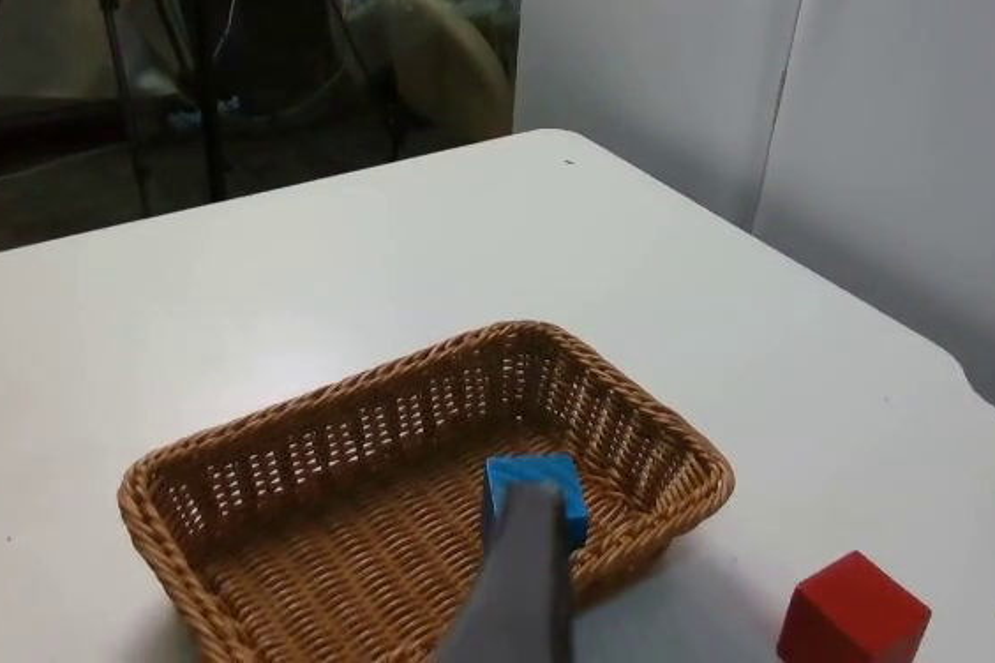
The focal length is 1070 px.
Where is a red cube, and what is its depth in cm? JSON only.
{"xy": [849, 614], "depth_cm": 53.3}
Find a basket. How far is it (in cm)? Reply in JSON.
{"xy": [304, 529], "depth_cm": 61.1}
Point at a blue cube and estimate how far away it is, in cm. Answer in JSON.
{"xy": [556, 469], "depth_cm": 58.7}
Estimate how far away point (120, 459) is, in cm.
66.2
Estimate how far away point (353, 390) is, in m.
0.635
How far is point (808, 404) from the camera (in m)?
0.761
